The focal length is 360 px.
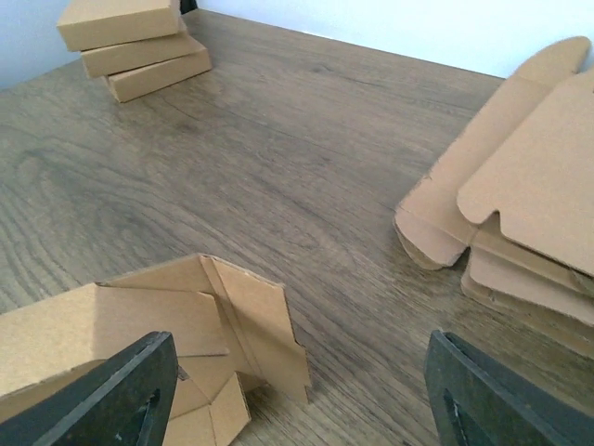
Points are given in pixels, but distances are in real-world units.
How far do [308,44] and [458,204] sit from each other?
0.40m

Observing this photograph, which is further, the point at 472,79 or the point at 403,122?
the point at 472,79

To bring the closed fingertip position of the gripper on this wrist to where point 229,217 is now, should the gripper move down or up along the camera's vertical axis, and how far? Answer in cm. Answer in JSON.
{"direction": "up", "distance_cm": 3.9}

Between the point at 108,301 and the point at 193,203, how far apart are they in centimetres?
22.8

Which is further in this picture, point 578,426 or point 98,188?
point 98,188

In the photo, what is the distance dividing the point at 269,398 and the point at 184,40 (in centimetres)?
44.2

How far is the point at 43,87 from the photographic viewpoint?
53.5cm

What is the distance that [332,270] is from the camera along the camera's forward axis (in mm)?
266

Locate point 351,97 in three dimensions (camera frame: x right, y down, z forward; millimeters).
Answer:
(66, -149, 429)

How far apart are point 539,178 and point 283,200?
0.659 feet

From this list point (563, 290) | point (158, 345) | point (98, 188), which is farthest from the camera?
point (98, 188)

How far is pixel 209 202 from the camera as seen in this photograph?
0.33 m

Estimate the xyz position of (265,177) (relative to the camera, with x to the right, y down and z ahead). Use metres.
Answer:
(-0.028, -0.043, 0.344)

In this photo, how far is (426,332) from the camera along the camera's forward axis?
0.746 ft

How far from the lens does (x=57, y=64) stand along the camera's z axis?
632 mm

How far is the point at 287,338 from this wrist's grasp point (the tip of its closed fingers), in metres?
0.05

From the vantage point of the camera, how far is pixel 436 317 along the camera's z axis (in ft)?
0.77

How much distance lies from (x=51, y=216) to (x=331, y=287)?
0.27 metres

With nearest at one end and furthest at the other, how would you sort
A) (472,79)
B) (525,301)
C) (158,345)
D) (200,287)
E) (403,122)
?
(158,345), (200,287), (525,301), (403,122), (472,79)

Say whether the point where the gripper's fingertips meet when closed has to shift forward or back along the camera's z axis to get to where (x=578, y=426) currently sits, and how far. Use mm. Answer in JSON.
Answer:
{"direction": "back", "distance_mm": 42}

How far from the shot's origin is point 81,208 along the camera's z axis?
13.45 inches

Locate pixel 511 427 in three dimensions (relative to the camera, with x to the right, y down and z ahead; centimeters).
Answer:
(3.8, 3.6, 6.3)

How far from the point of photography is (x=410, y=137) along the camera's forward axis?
0.36m

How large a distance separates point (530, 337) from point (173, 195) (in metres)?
0.30

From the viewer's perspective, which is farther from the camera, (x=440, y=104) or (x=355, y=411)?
(x=440, y=104)

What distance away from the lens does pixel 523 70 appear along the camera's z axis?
399 mm

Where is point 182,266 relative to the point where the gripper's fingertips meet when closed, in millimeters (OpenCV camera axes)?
(-39, -20, 26)
